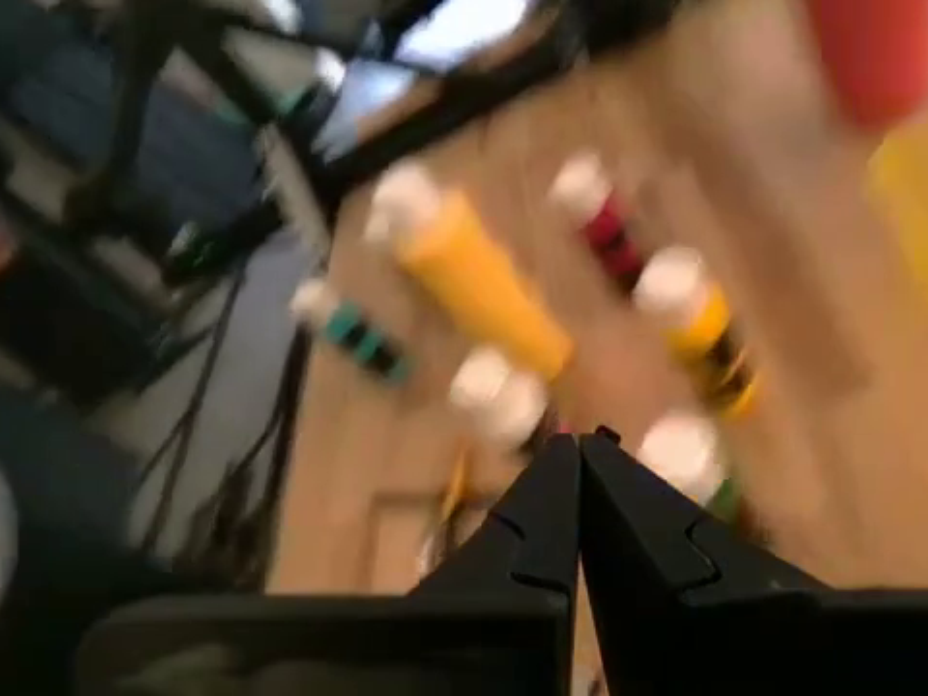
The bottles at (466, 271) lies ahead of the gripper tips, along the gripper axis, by twenty-three centimetres.
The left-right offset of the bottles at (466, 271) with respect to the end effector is four centimetres to the left.
